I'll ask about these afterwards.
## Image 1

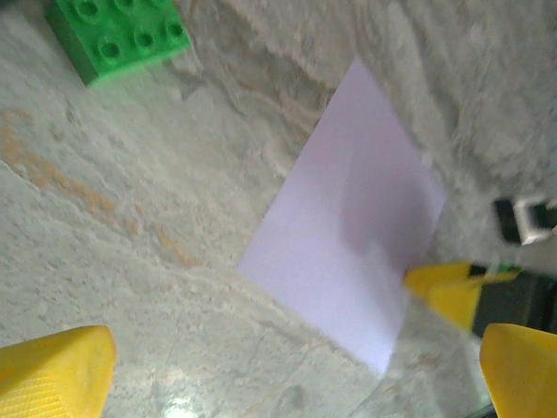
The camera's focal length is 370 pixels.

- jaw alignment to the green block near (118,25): Left 7.4 centimeters, up 7.5 centimeters
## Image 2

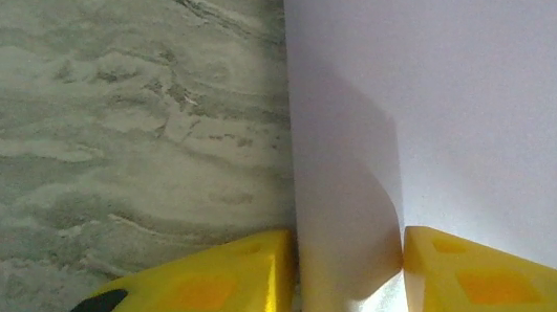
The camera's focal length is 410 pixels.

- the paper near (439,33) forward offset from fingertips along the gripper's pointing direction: 3.0 centimeters
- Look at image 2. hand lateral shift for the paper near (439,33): Right 2.3 centimeters
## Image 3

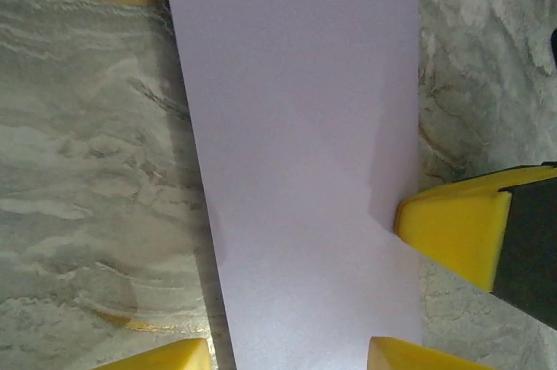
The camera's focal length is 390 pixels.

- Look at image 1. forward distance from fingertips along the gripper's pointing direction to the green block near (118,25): 9.8 centimeters
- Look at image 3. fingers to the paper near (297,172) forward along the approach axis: 5.1 centimeters
